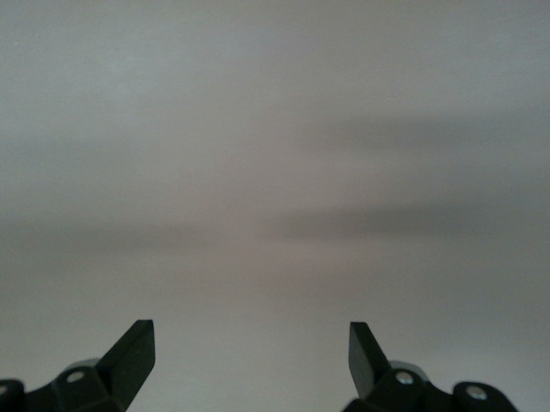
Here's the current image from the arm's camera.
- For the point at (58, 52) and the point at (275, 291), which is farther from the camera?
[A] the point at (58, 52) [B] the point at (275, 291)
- B
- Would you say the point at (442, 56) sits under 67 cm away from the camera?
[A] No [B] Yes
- B
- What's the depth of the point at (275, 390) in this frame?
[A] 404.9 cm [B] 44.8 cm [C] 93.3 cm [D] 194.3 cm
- B
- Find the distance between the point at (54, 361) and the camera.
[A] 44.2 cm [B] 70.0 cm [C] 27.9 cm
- A
